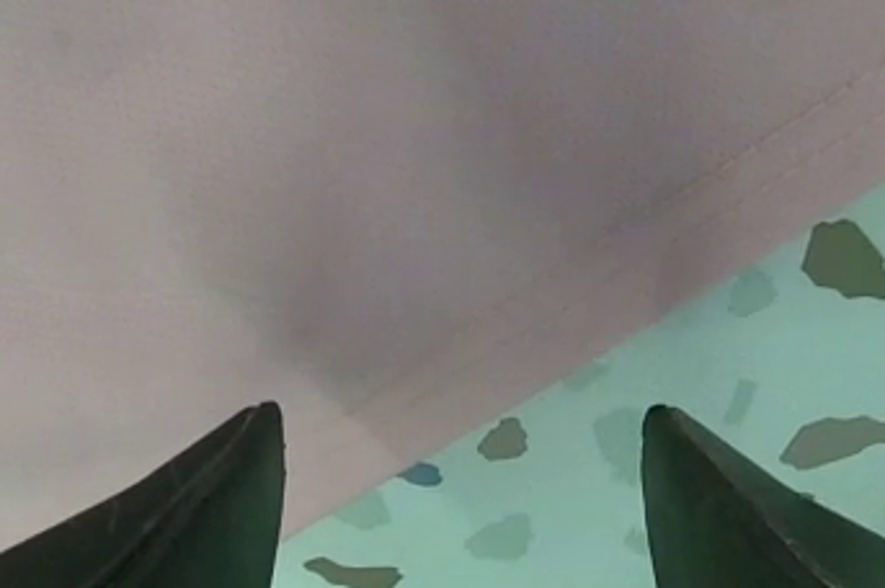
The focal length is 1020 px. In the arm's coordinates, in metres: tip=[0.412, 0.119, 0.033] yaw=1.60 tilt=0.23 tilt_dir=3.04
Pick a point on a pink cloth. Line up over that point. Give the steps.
Pink cloth: at (135, 52)
Going straight down, the gripper lands at: (457, 335)
Gap right in the image ≈ -0.043 m
Gap up in the image ≈ 0.050 m
Image right, in the arm's axes = (cos(yaw), sin(yaw)) = (cos(1.60), sin(1.60)) = (-0.029, 1.000)
Image up, in the arm's axes = (-sin(yaw), cos(yaw)) = (-1.000, -0.029)
Move = gap right * image right + gap up * image up = -0.043 * (-0.029, 1.000) + 0.050 * (-1.000, -0.029) = (-0.049, -0.044) m
New position = tip + move = (0.412, 0.119) + (-0.049, -0.044) = (0.363, 0.075) m
Length of the move = sqrt((-0.049)^2 + (-0.044)^2) = 0.066 m
Lined up already (within 0.02 m)? 0.066 >= 0.02, so no
